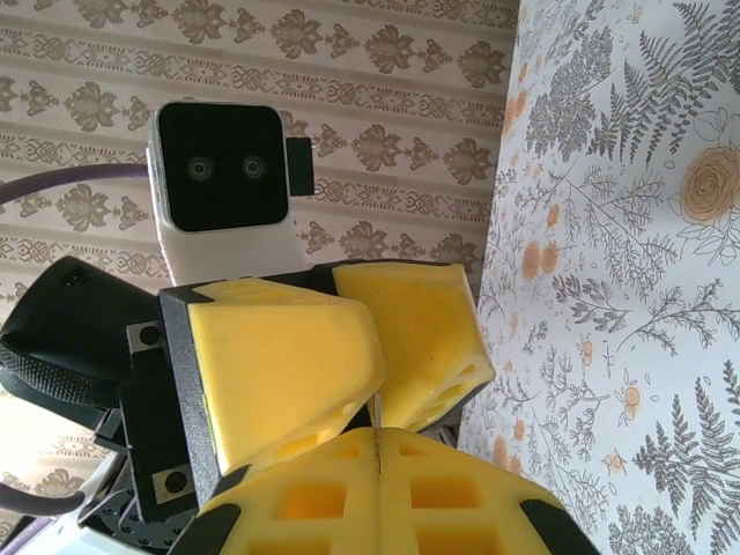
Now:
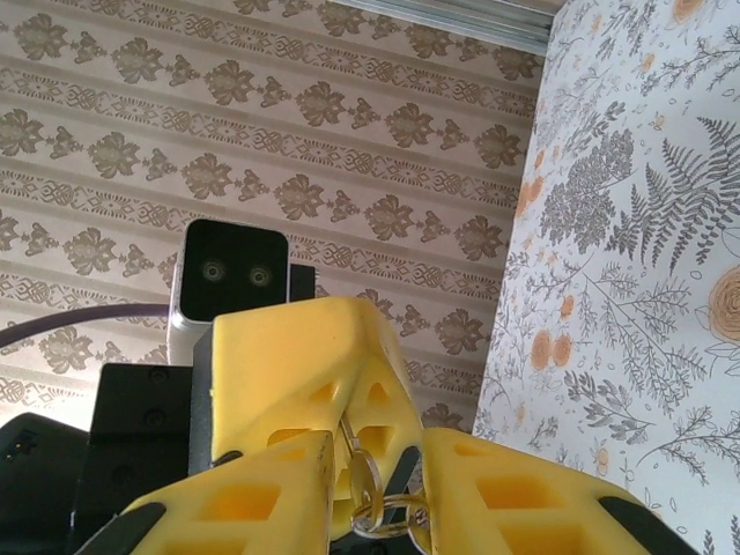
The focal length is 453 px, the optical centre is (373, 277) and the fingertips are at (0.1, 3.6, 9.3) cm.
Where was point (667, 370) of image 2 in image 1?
[643, 259]
